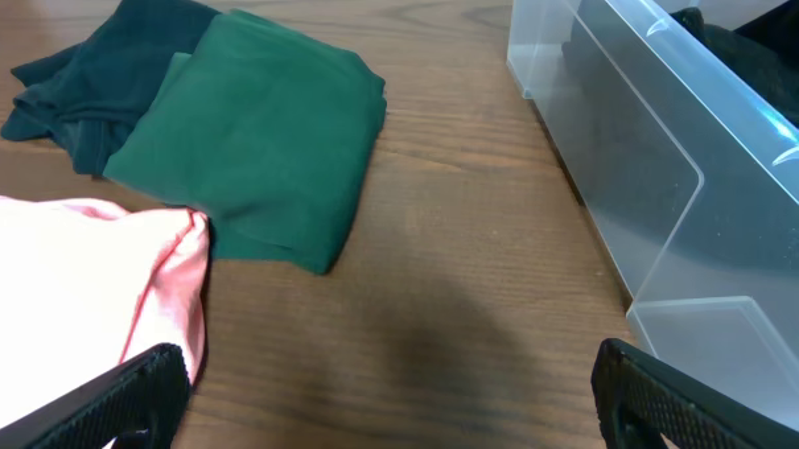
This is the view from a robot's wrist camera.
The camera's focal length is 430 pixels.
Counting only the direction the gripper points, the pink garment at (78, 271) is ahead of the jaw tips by 9.7 centimetres.
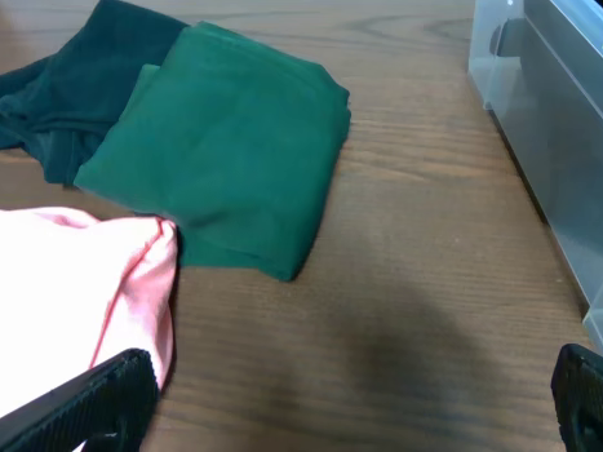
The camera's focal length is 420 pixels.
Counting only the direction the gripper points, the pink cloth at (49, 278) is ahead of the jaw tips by 9.7 centimetres.
